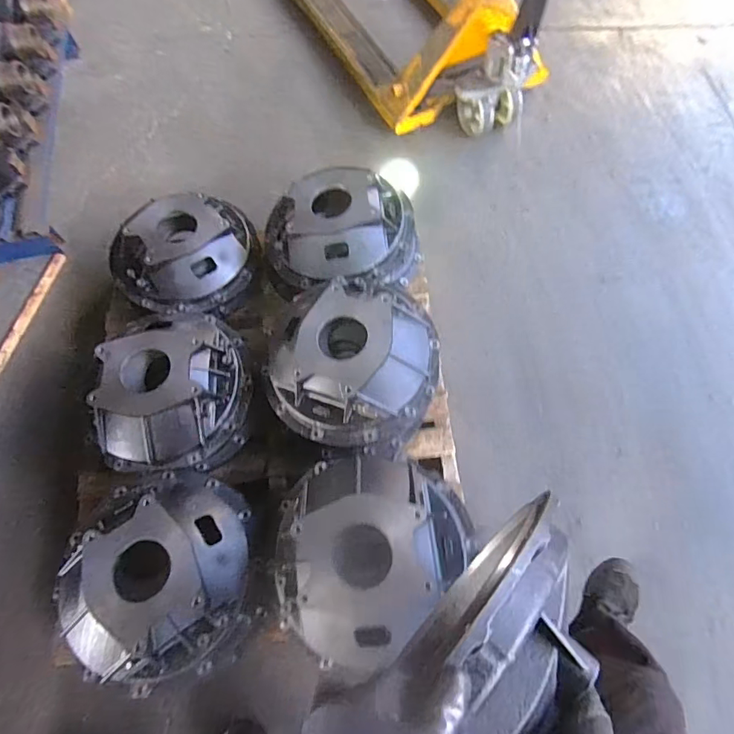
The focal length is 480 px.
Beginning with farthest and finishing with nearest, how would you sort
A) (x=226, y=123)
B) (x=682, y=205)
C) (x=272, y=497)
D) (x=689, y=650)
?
1. (x=226, y=123)
2. (x=682, y=205)
3. (x=689, y=650)
4. (x=272, y=497)

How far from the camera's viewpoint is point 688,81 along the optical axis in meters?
2.12

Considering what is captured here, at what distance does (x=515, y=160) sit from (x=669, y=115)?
2.361 feet

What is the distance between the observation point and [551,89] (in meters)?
2.08

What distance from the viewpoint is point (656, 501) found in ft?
4.32

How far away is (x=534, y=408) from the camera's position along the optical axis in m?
1.46

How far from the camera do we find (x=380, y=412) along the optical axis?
109.7cm

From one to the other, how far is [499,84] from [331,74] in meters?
0.78

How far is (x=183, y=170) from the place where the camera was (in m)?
1.86

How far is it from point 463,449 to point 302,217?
82.6 cm

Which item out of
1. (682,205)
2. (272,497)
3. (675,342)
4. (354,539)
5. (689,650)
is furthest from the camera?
(682,205)

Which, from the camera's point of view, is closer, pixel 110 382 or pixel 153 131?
pixel 110 382

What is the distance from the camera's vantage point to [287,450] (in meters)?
1.32

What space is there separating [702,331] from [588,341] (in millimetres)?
336

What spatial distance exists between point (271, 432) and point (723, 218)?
1.78 metres

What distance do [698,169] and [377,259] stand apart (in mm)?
1420

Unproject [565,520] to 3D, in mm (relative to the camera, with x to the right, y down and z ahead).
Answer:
(539, 419, 1320)

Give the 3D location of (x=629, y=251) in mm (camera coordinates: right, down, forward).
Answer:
(912, -402, 1693)

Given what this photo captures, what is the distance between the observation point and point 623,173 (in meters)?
1.86

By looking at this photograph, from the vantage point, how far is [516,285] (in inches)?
62.79

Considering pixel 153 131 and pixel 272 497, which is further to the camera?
pixel 153 131

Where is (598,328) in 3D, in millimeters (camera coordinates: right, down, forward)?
(723, -121, 1519)

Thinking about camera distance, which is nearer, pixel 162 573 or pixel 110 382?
pixel 162 573
